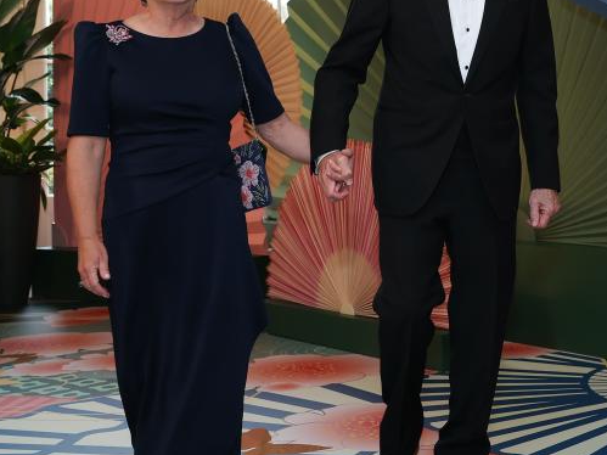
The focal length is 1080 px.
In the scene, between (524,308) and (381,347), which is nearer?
(381,347)

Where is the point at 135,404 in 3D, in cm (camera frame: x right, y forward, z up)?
(-33, 211, -34)

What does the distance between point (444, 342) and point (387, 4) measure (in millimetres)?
1848

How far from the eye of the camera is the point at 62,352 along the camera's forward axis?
4.56 meters

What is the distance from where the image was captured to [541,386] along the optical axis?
361cm

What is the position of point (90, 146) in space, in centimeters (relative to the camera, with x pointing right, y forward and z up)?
(-40, 206, 15)

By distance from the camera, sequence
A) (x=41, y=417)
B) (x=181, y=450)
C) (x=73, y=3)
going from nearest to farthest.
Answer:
(x=181, y=450)
(x=41, y=417)
(x=73, y=3)

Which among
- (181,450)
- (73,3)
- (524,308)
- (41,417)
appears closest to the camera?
(181,450)

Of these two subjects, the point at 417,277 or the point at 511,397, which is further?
the point at 511,397

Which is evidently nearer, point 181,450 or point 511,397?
point 181,450

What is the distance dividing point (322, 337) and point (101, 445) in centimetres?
164

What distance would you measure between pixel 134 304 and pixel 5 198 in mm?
4069

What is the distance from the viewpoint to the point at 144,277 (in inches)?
80.9

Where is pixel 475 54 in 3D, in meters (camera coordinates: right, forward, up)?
(0.36, 2.25, 0.37)

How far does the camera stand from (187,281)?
2.05 metres

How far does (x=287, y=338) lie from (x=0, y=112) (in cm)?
343

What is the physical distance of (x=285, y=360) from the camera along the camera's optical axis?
421cm

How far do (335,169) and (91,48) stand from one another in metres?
0.55

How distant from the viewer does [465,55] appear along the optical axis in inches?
89.4

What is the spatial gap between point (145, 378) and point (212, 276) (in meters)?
0.24

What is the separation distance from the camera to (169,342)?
6.75ft

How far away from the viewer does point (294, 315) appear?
15.3 ft

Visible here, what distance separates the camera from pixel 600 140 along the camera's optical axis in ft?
12.7
